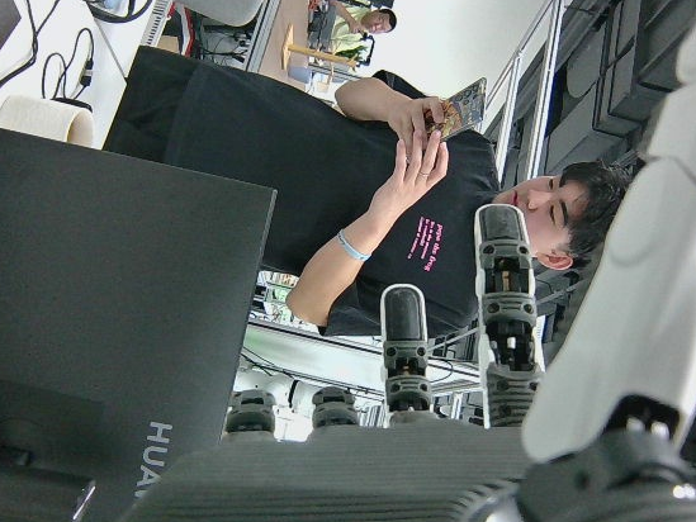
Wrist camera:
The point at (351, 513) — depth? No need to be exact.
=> 0.08 m
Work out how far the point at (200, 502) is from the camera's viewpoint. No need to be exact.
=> 0.08 m
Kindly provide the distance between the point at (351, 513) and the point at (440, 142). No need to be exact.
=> 1.05 m
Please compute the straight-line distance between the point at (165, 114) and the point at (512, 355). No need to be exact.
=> 1.12 m
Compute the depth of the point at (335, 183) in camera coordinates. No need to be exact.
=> 1.23 m
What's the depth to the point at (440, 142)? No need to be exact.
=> 1.08 m
